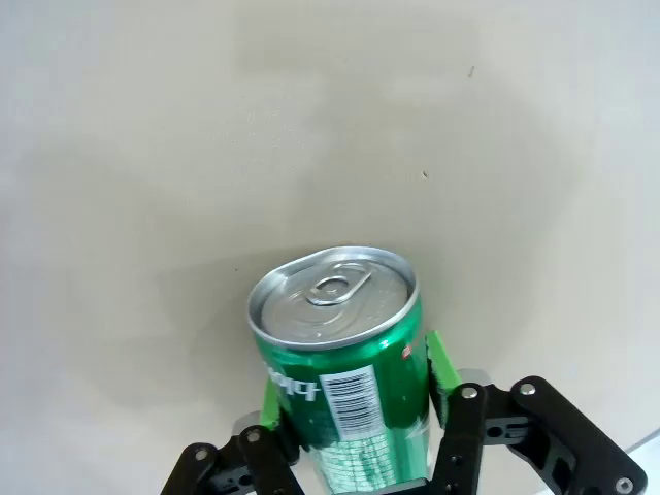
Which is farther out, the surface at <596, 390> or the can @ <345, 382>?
surface at <596, 390>
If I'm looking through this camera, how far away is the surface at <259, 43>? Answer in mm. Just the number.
101
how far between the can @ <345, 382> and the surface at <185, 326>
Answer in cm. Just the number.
8.0
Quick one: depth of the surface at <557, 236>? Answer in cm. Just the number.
13.9
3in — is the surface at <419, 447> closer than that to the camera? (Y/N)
N.
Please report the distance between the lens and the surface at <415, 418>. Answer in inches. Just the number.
4.3
